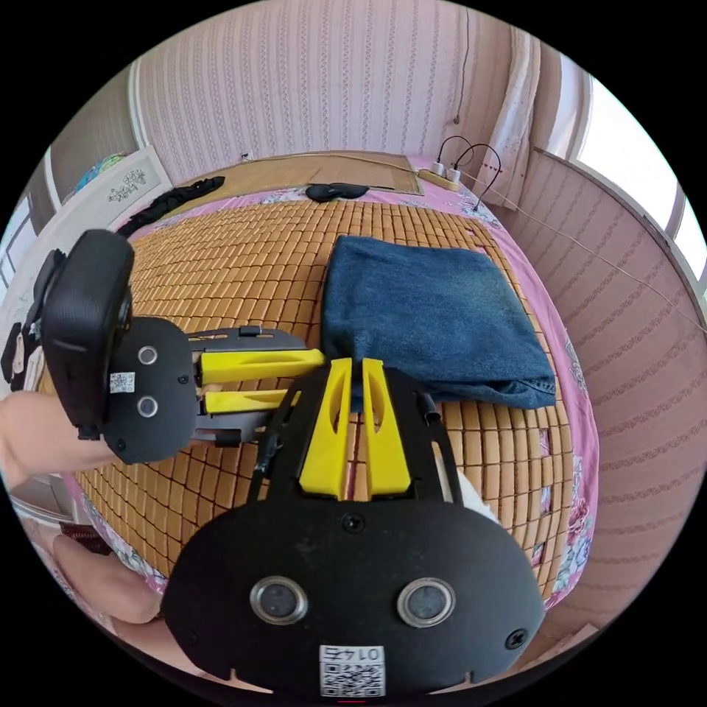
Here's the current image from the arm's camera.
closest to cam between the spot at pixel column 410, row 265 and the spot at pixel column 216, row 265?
the spot at pixel column 410, row 265

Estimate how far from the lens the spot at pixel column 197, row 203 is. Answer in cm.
about 58.5 centimeters

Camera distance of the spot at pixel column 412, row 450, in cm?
about 6.8 centimeters

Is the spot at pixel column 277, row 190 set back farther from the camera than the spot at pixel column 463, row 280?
yep

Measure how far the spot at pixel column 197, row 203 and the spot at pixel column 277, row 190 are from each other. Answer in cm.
about 42.8 centimeters

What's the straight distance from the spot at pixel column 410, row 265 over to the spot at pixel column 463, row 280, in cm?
about 8.1 centimeters

